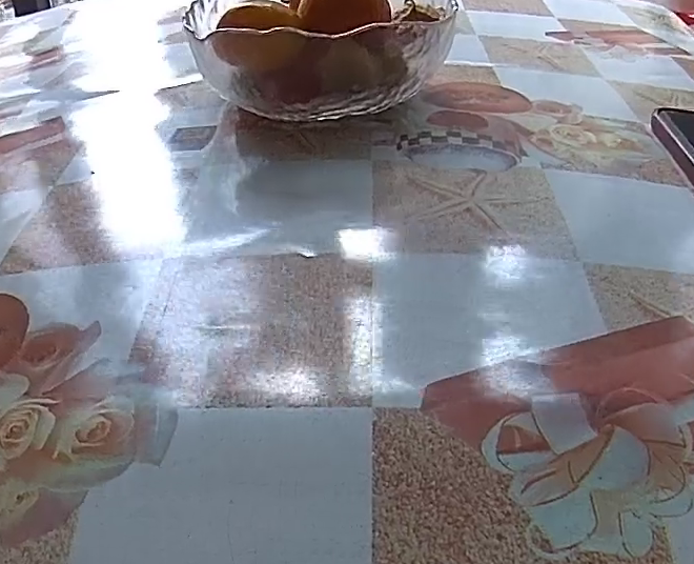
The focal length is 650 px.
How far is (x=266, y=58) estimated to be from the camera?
0.815ft

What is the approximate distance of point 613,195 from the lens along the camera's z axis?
236 mm

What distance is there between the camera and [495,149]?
0.855 feet

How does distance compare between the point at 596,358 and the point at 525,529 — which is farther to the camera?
the point at 596,358

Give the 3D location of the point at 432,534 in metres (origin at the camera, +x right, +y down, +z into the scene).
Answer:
(0.018, 0.051, 0.125)

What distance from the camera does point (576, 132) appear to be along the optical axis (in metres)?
0.280

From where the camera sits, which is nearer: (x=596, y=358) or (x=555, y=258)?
(x=596, y=358)

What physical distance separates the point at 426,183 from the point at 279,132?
0.076m

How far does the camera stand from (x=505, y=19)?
426mm

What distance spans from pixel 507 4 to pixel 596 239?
1.054 feet

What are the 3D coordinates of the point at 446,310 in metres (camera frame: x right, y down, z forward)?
(0.028, 0.008, 0.180)

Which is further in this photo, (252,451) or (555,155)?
(555,155)

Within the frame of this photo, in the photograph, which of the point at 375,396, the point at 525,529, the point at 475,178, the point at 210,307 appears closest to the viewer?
the point at 525,529

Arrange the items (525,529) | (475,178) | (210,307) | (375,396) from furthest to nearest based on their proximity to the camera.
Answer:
(475,178) → (210,307) → (375,396) → (525,529)

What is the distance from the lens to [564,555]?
120 millimetres

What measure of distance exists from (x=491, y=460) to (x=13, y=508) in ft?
0.373

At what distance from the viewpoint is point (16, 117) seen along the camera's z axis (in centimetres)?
33.4

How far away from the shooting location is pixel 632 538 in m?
0.122

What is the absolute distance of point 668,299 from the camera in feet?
0.614

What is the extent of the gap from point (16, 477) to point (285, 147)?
0.169m

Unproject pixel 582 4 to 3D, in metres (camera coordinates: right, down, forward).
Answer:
(0.184, -0.242, 0.478)

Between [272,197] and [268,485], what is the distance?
0.122 m

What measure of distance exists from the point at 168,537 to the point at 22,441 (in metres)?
0.053
